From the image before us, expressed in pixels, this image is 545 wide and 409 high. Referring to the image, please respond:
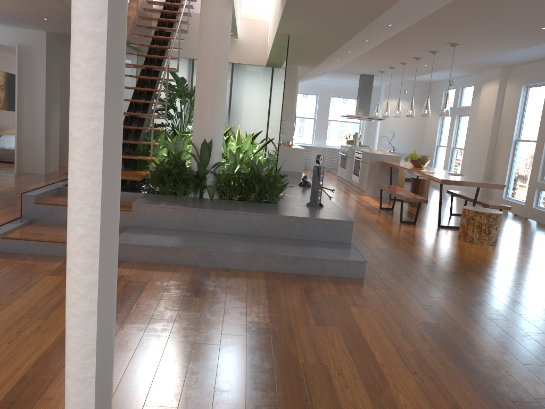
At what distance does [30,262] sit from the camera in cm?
362

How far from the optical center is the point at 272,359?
248 centimetres

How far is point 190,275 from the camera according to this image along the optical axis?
367 centimetres

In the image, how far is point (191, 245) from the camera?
155 inches

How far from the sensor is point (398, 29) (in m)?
5.73

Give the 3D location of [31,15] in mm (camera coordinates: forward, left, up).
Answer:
(6367, 3249, 2552)

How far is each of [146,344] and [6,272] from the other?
59.5 inches

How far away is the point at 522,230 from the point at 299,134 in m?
7.79

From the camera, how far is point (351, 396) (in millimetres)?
2204

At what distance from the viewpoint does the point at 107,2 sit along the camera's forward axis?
91cm

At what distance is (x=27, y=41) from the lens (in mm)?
7692

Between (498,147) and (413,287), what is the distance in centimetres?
669

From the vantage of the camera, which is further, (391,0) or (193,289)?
(391,0)

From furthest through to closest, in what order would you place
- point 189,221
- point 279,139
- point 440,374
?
point 279,139 > point 189,221 > point 440,374

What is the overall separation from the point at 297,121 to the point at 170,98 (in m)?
6.17

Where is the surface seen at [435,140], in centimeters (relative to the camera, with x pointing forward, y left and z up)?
(1253, -433, 169)

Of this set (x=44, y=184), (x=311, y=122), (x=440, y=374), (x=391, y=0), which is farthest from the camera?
(x=311, y=122)

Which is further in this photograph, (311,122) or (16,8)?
(311,122)

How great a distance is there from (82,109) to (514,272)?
4.67 metres

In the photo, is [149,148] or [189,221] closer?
[189,221]

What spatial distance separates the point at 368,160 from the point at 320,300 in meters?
6.11

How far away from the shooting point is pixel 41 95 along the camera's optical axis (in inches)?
309

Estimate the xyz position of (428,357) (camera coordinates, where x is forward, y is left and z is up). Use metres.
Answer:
(2.67, -0.88, -0.86)
